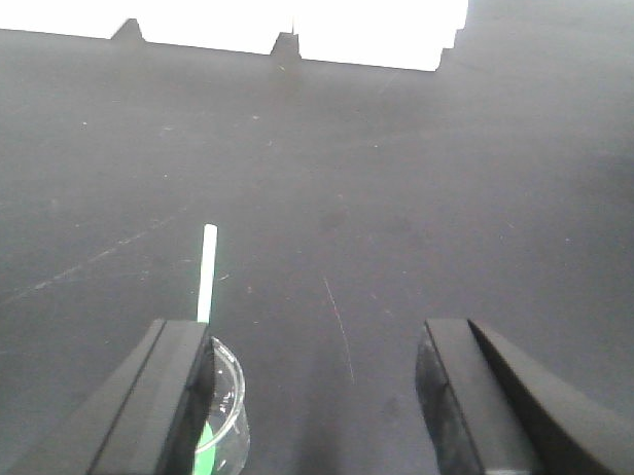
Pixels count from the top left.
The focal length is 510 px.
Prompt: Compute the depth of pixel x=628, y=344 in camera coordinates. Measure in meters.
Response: Approx. 0.285 meters.

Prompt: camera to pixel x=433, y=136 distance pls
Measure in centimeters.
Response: Approx. 39.7 centimeters.

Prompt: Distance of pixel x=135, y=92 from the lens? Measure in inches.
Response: Approx. 17.1 inches.

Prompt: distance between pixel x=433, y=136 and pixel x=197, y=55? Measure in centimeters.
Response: Approx. 23.8 centimeters.

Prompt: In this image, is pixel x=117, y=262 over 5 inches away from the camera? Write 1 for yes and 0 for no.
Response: 1

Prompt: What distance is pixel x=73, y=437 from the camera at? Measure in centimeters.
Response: Approx. 7.6 centimeters.

